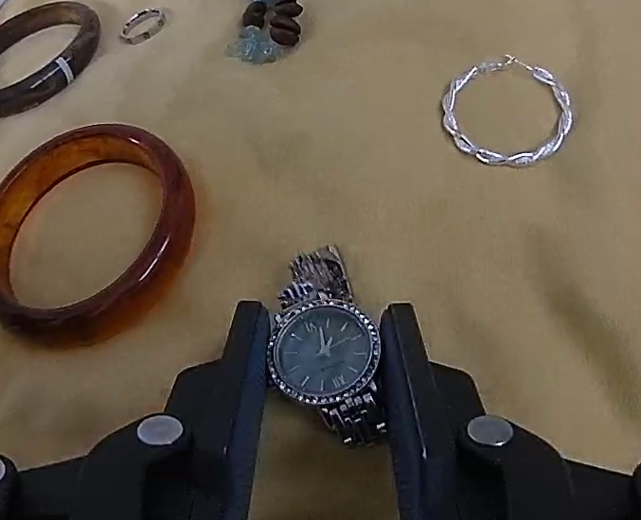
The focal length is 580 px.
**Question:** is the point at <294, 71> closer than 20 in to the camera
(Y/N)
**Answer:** Y

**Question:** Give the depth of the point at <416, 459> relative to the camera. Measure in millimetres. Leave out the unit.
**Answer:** 82

